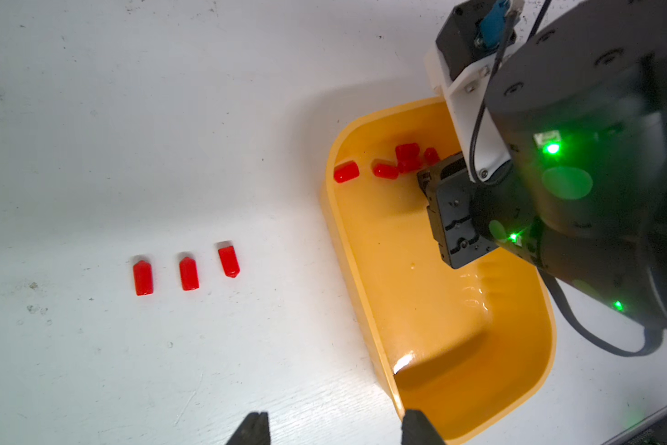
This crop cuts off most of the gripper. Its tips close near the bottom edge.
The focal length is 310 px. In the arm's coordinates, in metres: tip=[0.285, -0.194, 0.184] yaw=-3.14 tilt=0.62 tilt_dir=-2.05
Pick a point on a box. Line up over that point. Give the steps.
Box: at (450, 338)
Going straight down, the gripper lands at: (275, 331)
Offset right in the image ≈ 0.172 m
Offset up in the image ≈ -0.014 m
Image right, in the arm's axes = (cos(yaw), sin(yaw)) = (cos(-3.14), sin(-3.14)) = (-1.000, -0.002)
Image up, in the arm's axes = (-sin(yaw), cos(yaw)) = (0.002, -1.000)
Move = offset right * image right + offset up * image up = 0.172 * (-1.000, -0.002) + (-0.014) * (0.002, -1.000) = (-0.172, 0.014) m
Goal = tip + move = (0.285, -0.194) + (-0.172, 0.014) = (0.113, -0.180) m
Distance to move = sqrt((-0.172)^2 + 0.014^2) = 0.173 m
Lined up to begin with (within 0.02 m)? 0.173 >= 0.02, so no
